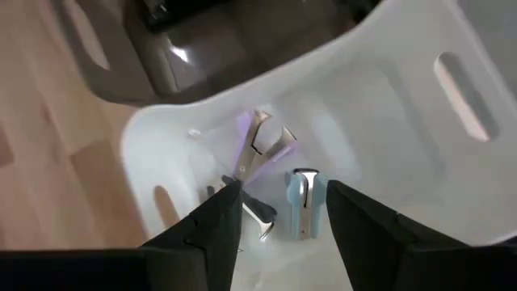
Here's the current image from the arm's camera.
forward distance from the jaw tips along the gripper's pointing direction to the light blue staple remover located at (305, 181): 6.8 cm
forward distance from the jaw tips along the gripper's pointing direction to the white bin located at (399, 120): 10.6 cm
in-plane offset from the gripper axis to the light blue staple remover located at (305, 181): 1.9 cm right, then 3.2 cm down
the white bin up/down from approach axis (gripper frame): 0.2 cm up
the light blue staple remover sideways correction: 1.9 cm right
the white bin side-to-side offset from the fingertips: 9.8 cm right
